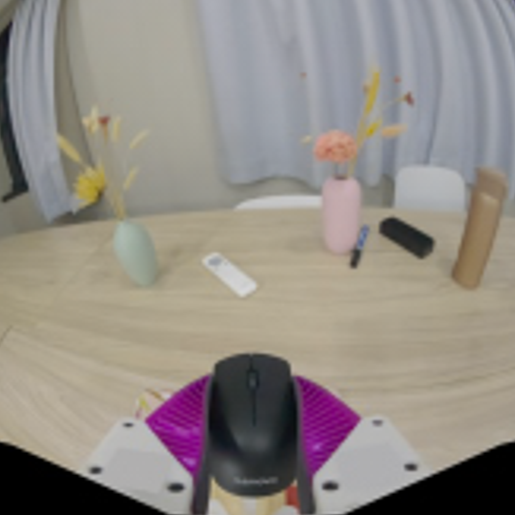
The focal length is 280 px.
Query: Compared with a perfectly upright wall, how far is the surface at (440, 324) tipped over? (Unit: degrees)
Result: 90°
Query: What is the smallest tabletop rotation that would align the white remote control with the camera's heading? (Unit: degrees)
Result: 30°
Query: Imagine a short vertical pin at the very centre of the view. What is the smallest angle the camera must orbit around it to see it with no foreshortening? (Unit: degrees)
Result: 35°
